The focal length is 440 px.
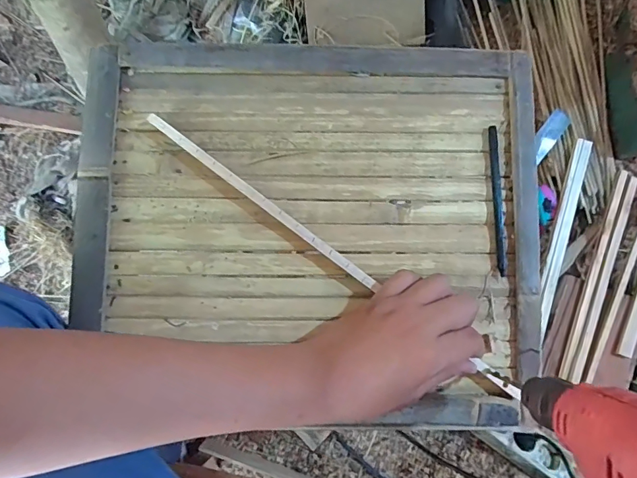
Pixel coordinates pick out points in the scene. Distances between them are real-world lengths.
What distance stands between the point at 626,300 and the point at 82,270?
0.771 metres

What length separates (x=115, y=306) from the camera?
0.369 metres

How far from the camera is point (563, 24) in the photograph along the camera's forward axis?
2.504 ft

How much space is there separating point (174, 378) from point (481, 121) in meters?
0.341

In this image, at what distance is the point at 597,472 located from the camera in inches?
8.41

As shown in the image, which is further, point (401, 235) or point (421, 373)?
point (401, 235)

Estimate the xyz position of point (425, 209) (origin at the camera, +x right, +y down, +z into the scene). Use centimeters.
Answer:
(9.7, -2.6, 39.6)

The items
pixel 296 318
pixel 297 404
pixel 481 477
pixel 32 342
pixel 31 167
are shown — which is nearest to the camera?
pixel 32 342

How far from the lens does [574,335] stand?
2.321 feet

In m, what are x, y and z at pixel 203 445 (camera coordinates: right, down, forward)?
(-0.183, 0.329, 0.700)

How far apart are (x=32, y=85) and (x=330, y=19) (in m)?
0.549

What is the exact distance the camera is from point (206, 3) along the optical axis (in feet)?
2.632

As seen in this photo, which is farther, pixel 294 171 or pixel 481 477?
pixel 481 477

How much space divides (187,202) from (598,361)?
66.9cm

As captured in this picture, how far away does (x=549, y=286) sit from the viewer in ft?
2.369

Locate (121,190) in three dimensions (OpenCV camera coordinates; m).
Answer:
(-0.171, -0.042, 0.382)

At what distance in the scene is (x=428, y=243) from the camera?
1.282 ft

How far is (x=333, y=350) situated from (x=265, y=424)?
0.069m

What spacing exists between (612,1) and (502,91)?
0.533 metres

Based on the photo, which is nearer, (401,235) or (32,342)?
(32,342)

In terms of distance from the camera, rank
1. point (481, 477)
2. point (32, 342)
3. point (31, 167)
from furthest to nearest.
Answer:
point (31, 167) → point (481, 477) → point (32, 342)

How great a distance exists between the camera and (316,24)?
741 millimetres

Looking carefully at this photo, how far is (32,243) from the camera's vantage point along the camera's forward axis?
753 mm
